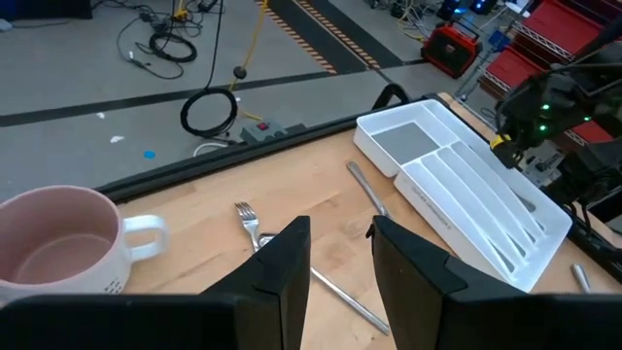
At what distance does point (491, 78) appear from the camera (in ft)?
8.004

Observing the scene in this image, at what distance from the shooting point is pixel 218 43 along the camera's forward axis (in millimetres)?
2321

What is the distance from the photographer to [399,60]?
3216mm

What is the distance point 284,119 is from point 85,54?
1199 mm

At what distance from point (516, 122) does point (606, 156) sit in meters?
0.206

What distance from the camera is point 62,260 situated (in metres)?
0.302

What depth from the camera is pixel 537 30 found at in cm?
213.4

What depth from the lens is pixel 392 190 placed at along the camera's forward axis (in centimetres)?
55.8

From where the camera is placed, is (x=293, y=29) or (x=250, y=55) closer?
(x=250, y=55)

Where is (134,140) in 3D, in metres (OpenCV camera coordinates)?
(-0.874, -0.184, 1.528)

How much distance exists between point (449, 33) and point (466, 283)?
146.96 inches

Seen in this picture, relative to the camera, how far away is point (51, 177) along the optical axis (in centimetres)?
127.6

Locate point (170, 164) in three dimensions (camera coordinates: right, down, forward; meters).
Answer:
(-0.193, -0.018, 0.423)

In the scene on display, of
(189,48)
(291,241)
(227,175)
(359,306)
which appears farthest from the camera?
(189,48)

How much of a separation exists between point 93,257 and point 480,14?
5.087 meters

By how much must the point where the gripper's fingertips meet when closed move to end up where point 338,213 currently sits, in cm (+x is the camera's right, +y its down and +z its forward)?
(2.8, 3.5, 37.5)

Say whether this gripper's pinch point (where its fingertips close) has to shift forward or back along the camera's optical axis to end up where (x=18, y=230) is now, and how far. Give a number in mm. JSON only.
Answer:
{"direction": "forward", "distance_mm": 157}

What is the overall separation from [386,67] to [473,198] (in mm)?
2712

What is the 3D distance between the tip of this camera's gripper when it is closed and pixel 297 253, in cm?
3.5

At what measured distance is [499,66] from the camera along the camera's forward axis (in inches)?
93.93

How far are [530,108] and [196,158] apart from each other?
52.3 cm

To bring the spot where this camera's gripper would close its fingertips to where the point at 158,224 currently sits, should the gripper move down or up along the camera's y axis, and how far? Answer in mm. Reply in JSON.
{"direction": "down", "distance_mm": 25}

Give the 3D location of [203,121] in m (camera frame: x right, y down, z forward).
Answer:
(-0.602, -0.312, 1.720)

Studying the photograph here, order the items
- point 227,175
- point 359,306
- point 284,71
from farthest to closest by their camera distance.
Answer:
point 284,71
point 227,175
point 359,306

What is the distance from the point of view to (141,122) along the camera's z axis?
161.4cm

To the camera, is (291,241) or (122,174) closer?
(291,241)

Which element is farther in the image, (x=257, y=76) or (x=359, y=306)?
(x=257, y=76)
